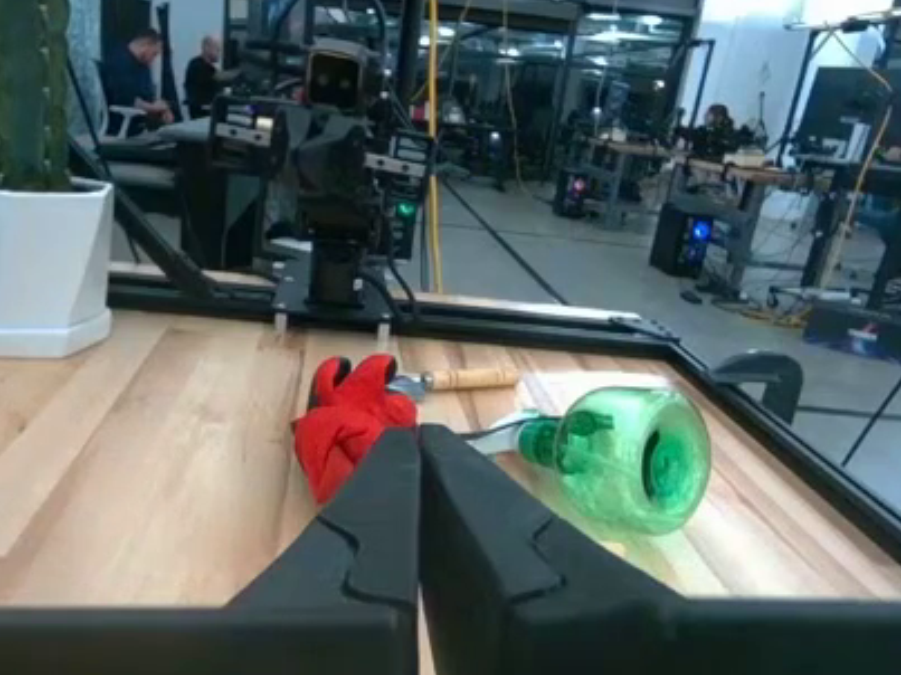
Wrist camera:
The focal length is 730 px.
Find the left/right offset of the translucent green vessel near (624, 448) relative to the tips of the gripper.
151 millimetres to the right.
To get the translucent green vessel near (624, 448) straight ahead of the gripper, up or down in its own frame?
Down.
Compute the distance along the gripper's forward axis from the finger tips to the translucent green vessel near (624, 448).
Approx. 275 millimetres.
